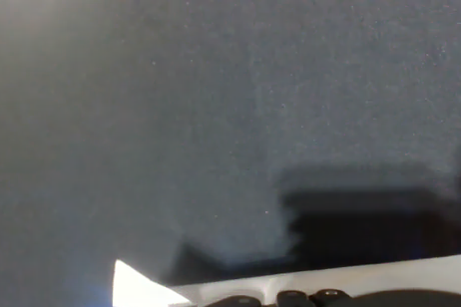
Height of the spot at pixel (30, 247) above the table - 0.0 centimetres
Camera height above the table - 29.9 centimetres
